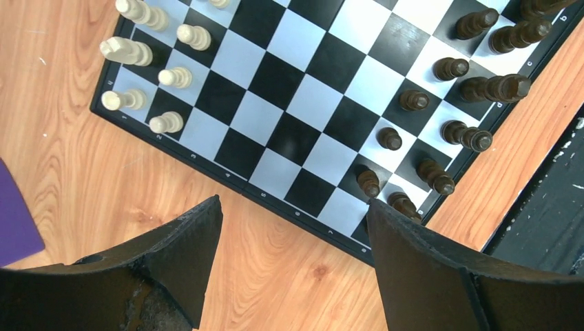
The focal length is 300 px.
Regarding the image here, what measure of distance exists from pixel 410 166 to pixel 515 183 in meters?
0.092

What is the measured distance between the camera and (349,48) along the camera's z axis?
209 millimetres

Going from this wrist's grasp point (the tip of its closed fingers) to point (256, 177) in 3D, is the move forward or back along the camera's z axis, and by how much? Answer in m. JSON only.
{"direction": "forward", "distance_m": 0.091}

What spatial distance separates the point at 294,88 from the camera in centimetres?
22.0

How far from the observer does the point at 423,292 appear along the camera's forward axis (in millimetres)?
85

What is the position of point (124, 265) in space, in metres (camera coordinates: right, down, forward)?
(-0.039, 0.022, 0.067)

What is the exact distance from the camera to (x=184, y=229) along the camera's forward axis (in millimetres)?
99

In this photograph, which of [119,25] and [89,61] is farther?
[89,61]

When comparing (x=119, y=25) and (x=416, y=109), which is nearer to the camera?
(x=416, y=109)

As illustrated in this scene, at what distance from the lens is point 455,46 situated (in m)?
0.203

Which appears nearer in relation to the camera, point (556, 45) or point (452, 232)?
point (556, 45)

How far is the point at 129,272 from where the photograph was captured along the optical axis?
0.216ft

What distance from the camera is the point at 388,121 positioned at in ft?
0.720

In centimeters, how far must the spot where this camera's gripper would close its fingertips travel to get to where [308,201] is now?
9.3

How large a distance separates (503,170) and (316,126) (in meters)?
0.155

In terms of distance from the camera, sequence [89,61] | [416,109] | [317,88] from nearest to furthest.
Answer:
[416,109]
[317,88]
[89,61]

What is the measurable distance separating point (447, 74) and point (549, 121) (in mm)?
103

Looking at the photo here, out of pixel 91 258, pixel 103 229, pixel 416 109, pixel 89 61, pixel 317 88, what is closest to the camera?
pixel 91 258

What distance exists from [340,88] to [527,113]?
0.145m

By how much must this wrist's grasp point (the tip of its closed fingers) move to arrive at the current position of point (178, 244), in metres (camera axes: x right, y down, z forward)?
(-0.036, 0.006, -0.057)

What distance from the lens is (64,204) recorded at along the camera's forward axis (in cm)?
28.3

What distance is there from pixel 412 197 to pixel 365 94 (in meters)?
0.088

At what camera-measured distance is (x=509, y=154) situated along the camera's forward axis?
23.3 cm

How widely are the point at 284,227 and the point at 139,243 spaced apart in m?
0.186

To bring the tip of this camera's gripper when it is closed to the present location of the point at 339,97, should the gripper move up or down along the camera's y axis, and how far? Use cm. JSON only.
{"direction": "up", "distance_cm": 6.9}

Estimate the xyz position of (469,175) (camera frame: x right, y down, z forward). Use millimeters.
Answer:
(139, 6, 240)

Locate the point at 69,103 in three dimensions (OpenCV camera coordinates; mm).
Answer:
(-199, -56, 257)
